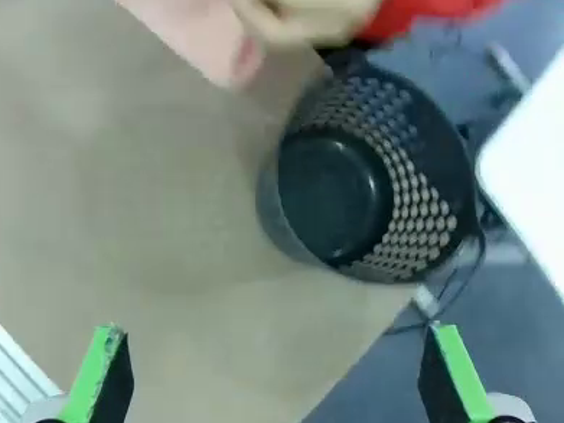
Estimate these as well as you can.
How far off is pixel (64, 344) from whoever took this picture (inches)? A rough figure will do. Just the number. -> 25
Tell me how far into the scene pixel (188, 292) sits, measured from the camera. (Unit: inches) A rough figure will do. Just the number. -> 27
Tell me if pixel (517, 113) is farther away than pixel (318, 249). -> yep
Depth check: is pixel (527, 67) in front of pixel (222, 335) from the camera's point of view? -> nope
